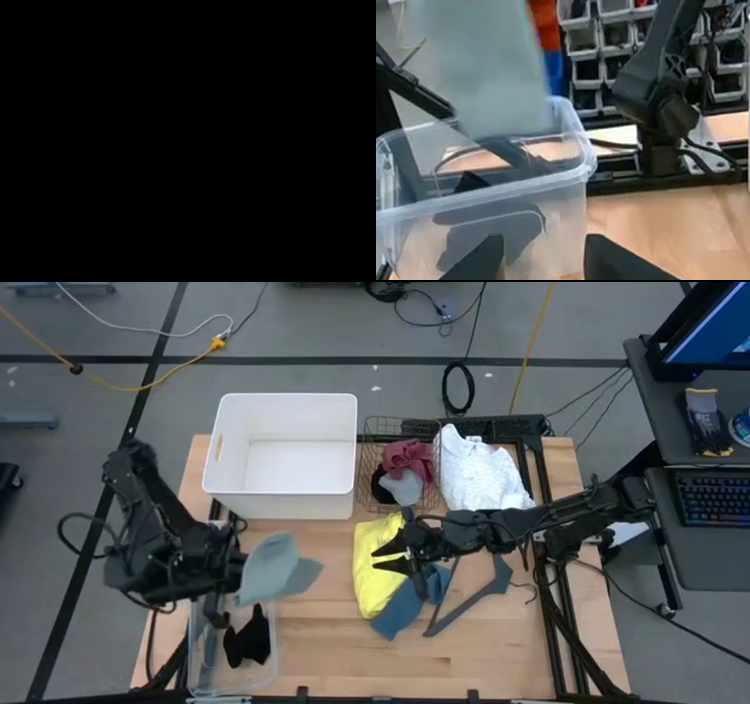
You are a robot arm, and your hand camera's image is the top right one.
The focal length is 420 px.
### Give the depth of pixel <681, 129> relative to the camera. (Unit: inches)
About 22.2 in

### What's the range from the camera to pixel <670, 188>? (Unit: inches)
About 23.3 in

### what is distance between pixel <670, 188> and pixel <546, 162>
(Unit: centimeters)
About 17.7 cm

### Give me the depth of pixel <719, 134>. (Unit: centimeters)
About 67.9 cm

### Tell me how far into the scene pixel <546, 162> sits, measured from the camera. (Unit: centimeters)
About 54.6 cm

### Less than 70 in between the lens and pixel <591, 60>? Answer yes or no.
No

